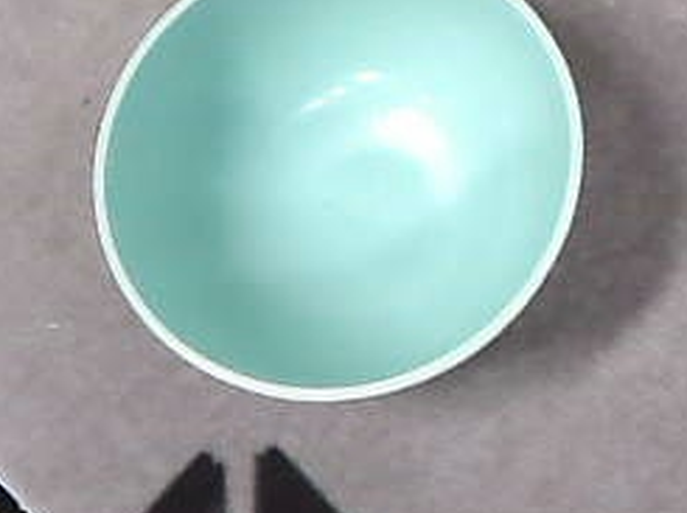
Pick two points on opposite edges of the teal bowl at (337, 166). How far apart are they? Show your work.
True size ≈ 11.9 cm
Opposite edges: (93, 168), (584, 168)
Apparent size = 584 - 93 = 491 px
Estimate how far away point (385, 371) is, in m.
0.304
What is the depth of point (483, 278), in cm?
31.7
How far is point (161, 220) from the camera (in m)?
0.335
